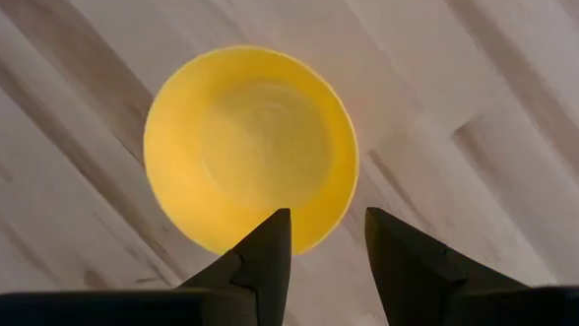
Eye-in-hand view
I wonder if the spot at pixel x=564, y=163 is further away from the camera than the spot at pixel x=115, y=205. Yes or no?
No.
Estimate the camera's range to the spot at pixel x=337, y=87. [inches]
About 8.0 inches.
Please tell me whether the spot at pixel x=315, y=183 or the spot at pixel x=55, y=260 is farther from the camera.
The spot at pixel x=55, y=260.
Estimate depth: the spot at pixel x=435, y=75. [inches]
About 7.6 inches.
